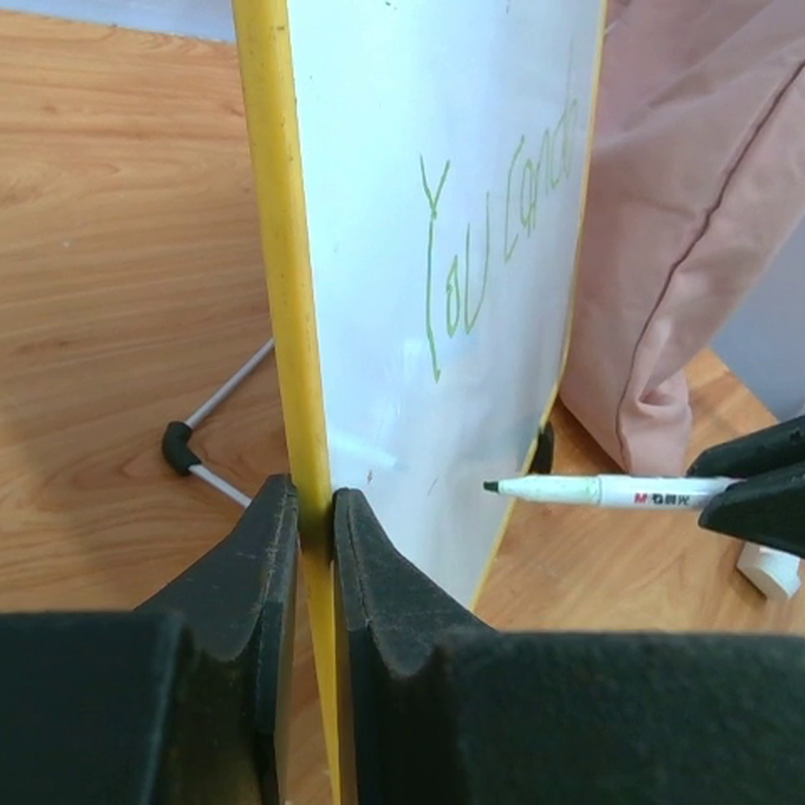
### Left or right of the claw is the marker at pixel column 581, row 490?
I'd say right.

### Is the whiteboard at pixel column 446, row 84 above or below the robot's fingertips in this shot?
In the shot, the whiteboard at pixel column 446, row 84 is above the robot's fingertips.

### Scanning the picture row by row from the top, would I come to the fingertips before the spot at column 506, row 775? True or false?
True.

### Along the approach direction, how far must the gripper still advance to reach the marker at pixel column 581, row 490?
About 4.0 cm along the axis.

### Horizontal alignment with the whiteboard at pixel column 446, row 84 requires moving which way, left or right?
Looks like right.

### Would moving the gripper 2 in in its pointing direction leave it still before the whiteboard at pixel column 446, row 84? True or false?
True.

